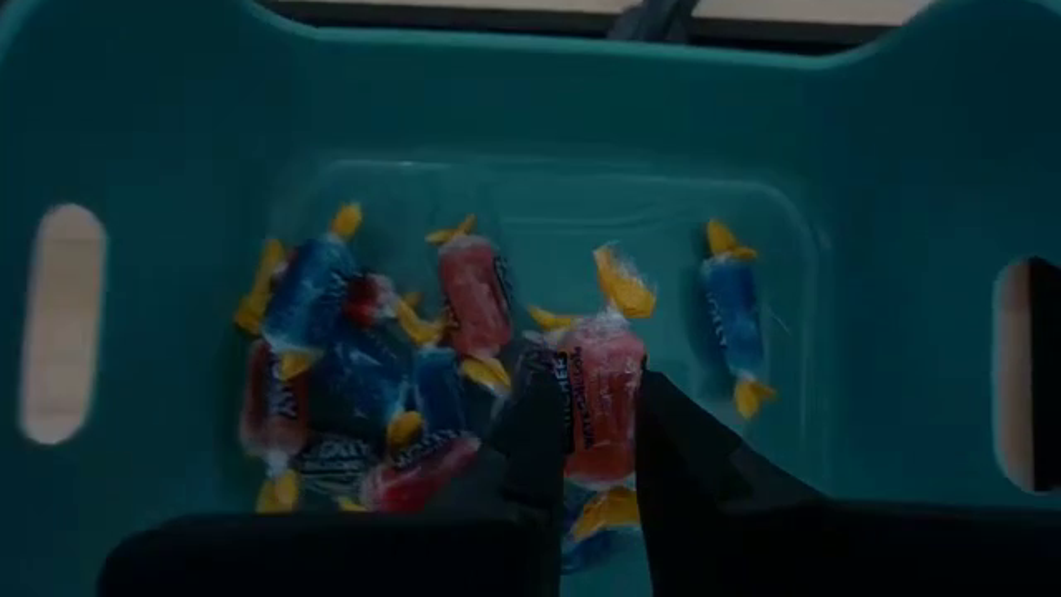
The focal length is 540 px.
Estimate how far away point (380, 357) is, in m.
0.154
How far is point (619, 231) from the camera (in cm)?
16.7
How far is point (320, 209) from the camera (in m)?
0.166
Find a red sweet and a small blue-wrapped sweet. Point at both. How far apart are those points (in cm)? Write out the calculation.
Red sweet: at (473, 271), depth ≈ 15.5 cm
Small blue-wrapped sweet: at (726, 281), depth ≈ 15.8 cm
Gap in the image plane ≈ 7.4 cm
Depth gap = 15.8 - 15.5 = 0.3 cm
Distance = √(gap in the image plane² + depth gap²) = √(7.4² + 0.3²) = 7.4 cm
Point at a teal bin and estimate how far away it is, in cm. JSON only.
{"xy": [208, 118], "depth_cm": 13.0}
